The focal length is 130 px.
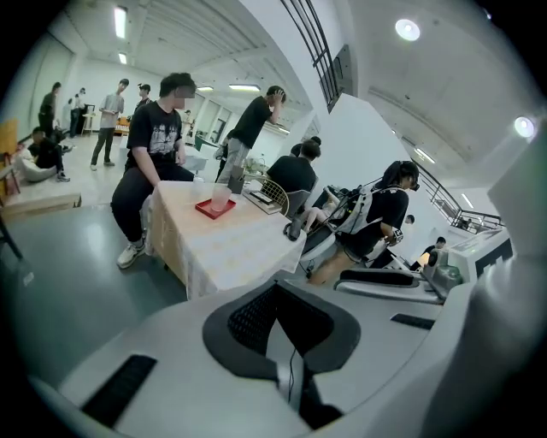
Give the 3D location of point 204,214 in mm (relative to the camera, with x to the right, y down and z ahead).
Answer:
(-277, -15, 476)

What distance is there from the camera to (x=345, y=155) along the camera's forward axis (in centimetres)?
287.0

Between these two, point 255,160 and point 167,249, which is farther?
point 255,160

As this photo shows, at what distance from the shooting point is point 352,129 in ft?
8.759

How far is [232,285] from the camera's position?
298 mm

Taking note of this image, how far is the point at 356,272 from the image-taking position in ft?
0.551

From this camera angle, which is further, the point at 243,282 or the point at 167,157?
the point at 167,157

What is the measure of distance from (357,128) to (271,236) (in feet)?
12.523

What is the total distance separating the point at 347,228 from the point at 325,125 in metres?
3.578

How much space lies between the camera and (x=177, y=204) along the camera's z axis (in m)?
0.437

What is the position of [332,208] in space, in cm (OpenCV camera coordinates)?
(101.7, -17.4, 215.9)

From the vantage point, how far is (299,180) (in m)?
1.262

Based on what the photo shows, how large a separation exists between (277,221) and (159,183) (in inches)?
25.27

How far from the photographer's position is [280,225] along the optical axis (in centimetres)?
71.7

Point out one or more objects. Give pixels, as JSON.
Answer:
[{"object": "seated person", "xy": [157, 167]}]

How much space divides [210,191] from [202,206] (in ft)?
0.616

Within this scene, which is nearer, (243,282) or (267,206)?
(243,282)

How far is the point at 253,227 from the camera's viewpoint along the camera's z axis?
0.575 m
